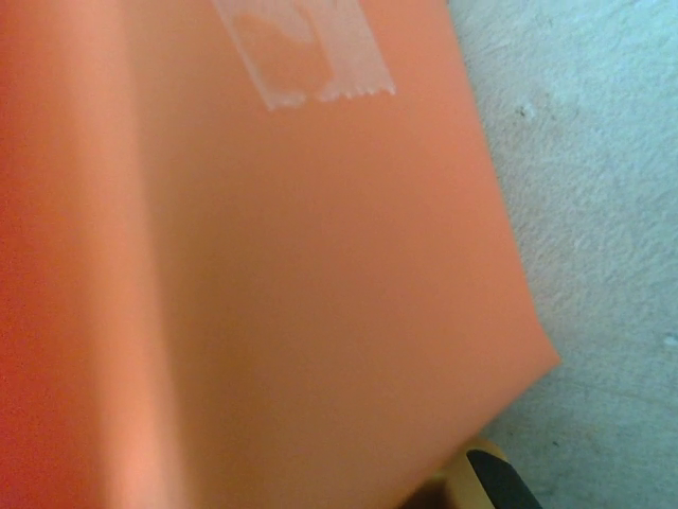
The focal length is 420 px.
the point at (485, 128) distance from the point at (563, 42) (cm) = 1.8
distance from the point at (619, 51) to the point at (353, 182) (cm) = 4.7
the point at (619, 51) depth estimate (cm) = 6.6
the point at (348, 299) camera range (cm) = 6.6
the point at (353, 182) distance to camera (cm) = 6.8
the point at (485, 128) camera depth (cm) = 7.9
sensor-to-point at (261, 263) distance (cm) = 6.3
